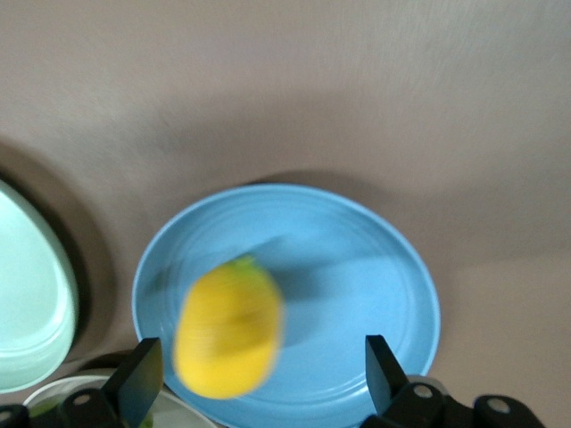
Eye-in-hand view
The width of the lemon is 60 mm.
In the real scene, the lemon seen at [228, 332] and the blue plate seen at [357, 295] are separated by 87 mm, point to point.
Out of the blue plate and the lemon, the one further from the camera is the blue plate.
